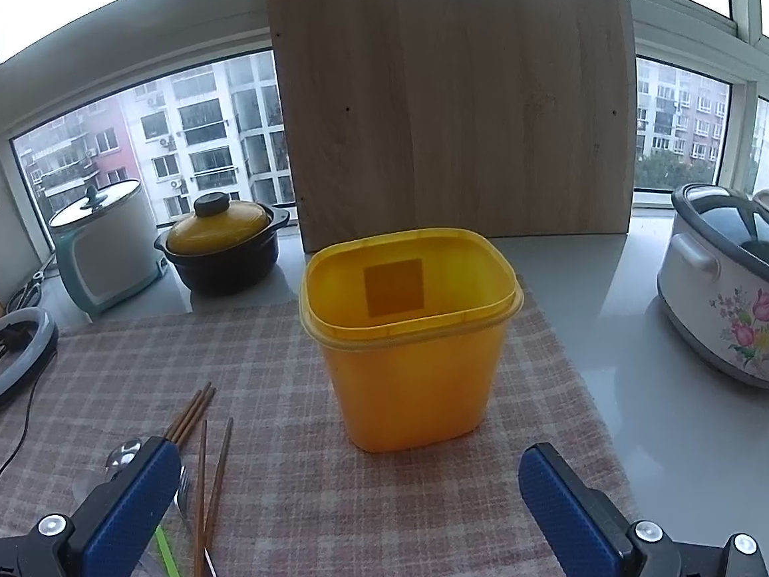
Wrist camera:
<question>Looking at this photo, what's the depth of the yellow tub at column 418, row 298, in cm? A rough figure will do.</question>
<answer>Looks like 35 cm.</answer>
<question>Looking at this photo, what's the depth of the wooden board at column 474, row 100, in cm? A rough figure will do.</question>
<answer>Looks like 49 cm.</answer>
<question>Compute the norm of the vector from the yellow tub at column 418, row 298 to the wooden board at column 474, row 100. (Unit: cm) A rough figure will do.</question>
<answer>Best guess: 34 cm.</answer>
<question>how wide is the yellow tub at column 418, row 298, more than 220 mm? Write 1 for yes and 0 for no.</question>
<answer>0</answer>
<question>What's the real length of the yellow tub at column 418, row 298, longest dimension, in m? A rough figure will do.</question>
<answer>I'd say 0.17 m.</answer>
